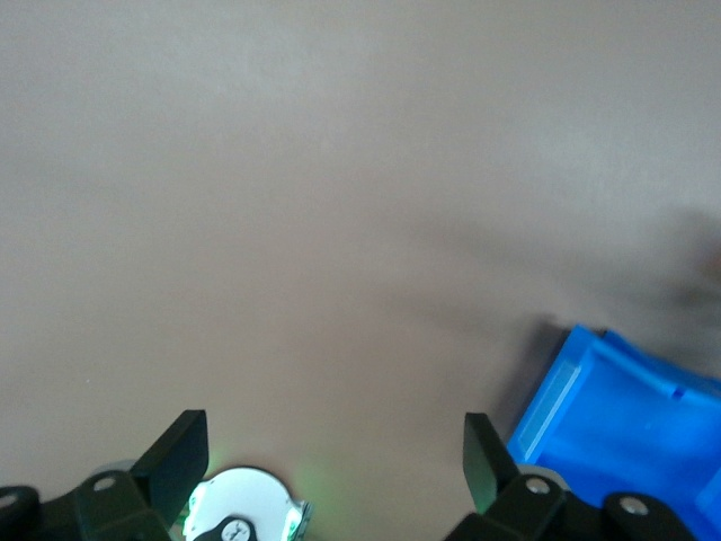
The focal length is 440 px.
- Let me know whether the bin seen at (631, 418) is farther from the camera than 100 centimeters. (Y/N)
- N.
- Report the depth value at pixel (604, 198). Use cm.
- 56.4 centimeters.
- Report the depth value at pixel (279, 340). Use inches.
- 24.9 inches.
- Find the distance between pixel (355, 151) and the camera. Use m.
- 0.552 meters.
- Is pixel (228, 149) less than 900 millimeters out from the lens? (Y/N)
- Y.
